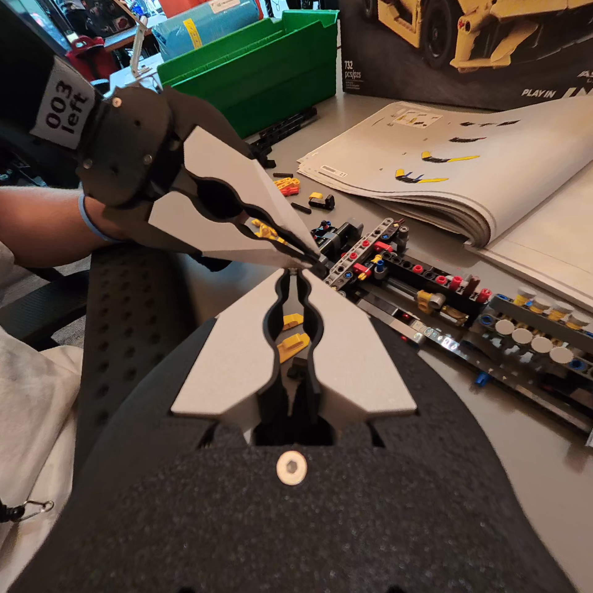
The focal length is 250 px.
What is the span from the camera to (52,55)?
0.380 feet

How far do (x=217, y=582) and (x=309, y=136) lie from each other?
18.21 inches

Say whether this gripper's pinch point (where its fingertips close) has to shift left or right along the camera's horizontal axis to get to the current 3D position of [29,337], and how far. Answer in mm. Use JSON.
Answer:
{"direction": "left", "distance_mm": 331}

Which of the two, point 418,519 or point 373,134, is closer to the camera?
point 418,519

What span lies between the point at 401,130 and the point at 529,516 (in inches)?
15.58

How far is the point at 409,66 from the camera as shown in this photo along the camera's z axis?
35.1 centimetres

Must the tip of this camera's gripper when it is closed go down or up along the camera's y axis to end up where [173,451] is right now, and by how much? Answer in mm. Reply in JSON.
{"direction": "down", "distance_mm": 50}

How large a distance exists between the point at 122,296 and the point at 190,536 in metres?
0.261

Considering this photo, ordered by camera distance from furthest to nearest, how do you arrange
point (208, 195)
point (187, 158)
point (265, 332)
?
point (208, 195), point (187, 158), point (265, 332)

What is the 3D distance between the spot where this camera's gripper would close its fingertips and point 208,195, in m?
0.078

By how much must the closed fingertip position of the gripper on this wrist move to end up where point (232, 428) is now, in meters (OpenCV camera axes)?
(-0.015, 0.047, -0.093)

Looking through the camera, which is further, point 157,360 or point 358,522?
point 157,360

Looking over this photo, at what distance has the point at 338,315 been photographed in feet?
0.317

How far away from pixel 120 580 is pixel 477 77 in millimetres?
478

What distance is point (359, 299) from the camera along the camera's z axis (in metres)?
0.199

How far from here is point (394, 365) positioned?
3.00 inches

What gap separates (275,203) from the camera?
0.136 m

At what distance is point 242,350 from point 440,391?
0.195ft

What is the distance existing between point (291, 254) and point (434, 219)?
0.156 metres

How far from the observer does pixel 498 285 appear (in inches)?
7.35

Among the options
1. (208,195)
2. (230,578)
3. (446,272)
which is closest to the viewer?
(230,578)

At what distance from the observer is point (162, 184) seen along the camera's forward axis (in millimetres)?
157

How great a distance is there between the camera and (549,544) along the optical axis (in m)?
0.113

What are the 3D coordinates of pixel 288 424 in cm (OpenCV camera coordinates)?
(-0.6, 8.5, 16.5)

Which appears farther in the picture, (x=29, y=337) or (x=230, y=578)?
(x=29, y=337)

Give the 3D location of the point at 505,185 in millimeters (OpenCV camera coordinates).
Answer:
(162, -86, 193)

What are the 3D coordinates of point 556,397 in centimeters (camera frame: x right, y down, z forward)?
(14.1, 5.5, 13.4)
